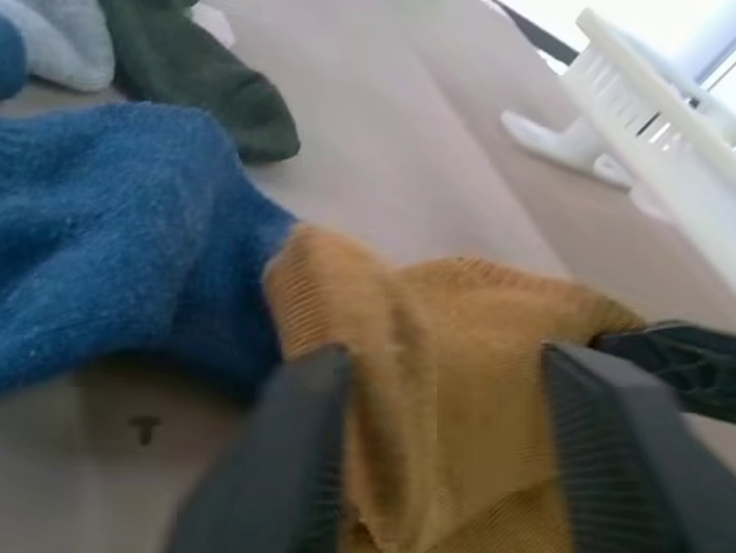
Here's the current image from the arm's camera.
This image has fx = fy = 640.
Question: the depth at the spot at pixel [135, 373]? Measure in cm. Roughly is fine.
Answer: roughly 16 centimeters

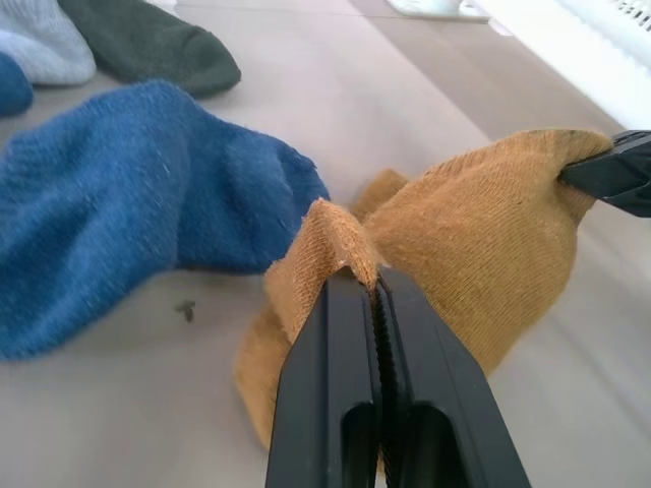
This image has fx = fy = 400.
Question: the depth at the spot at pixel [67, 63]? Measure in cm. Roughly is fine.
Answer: roughly 19 centimeters

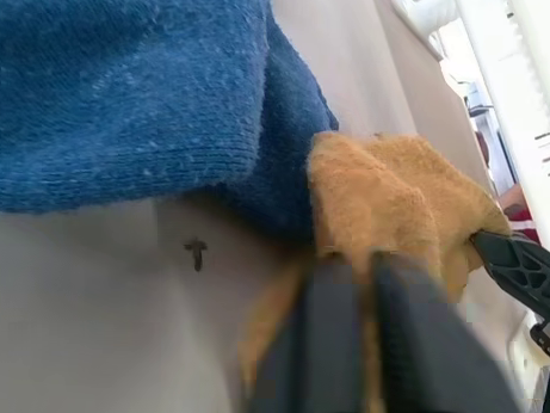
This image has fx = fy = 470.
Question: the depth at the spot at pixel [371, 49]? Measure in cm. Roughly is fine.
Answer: roughly 32 centimeters

